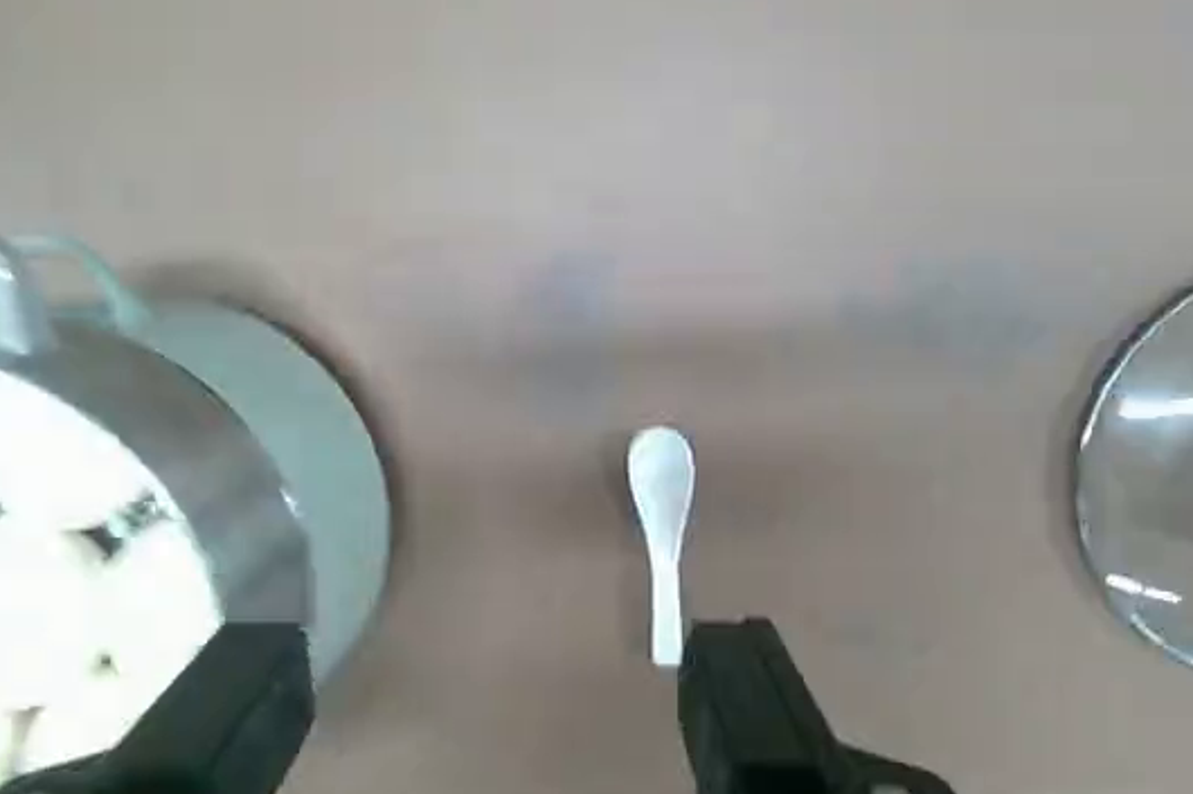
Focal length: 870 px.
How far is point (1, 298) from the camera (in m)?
0.31
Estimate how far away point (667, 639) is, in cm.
50.3
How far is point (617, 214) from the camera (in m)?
0.48
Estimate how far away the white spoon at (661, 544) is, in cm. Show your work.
Actual span ≈ 14.0 cm
Edge pixels: (661, 428), (661, 664)
Span in the image = 664 − 428 = 236 px
Distance = focal length × actual span / span in the image = 870 × 14.0 / 236 = 51.6 cm
